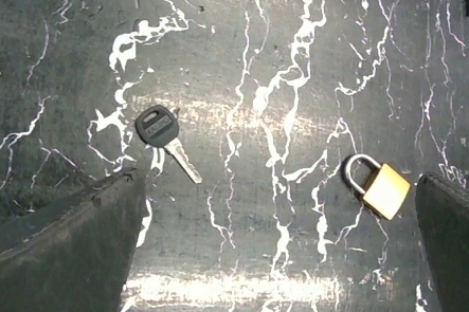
Question: Of two statements, 'the padlock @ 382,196 is left of the centre' and 'the padlock is right of the centre', which is false, the second or the first?
[A] the first
[B] the second
Answer: A

Question: If someone said the padlock is to the right of the key @ 155,124 in this photo, would they be wrong?
[A] no
[B] yes
Answer: A

Question: On a centred gripper, which side is a bumper pad against the key @ 155,124 least needed, left or right?
[A] right
[B] left
Answer: A

